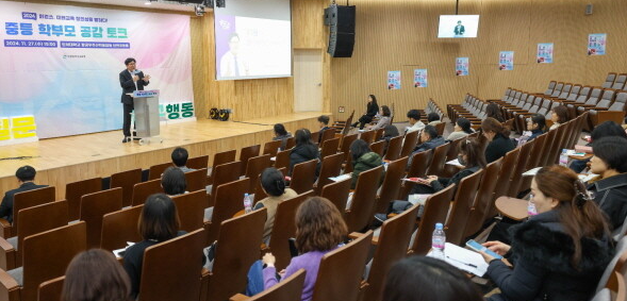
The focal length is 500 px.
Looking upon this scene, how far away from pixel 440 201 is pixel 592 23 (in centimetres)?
1243

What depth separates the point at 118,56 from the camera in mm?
10194

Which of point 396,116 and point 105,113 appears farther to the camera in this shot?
point 396,116

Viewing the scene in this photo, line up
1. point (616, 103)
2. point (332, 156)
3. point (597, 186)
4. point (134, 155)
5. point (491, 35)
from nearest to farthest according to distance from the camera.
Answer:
point (597, 186) < point (332, 156) < point (134, 155) < point (616, 103) < point (491, 35)

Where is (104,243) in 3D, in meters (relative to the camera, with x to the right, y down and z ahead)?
(-1.39, 0.62, 3.33)

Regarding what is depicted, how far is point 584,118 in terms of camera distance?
886 cm

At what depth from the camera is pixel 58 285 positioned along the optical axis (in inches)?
92.2

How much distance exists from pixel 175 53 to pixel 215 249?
30.0 ft

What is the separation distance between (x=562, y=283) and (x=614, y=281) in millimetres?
349

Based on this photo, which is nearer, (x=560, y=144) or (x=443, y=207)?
(x=443, y=207)

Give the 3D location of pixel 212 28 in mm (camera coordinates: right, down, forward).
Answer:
(-2282, -2762, 11255)

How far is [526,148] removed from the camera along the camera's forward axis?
504cm

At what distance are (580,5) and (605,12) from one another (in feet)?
2.14

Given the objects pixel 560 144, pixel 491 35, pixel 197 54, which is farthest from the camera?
pixel 491 35

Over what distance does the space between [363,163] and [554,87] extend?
34.0ft

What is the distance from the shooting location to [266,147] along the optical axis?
23.7 feet

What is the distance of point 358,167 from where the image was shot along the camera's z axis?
15.8 ft

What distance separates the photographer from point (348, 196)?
14.4 feet

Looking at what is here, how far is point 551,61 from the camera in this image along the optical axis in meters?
13.9

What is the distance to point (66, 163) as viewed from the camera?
7.07 metres

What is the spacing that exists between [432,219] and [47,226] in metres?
2.91

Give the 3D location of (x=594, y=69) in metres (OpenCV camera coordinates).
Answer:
(7.50, -2.16, 13.31)

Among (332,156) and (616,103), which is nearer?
(332,156)
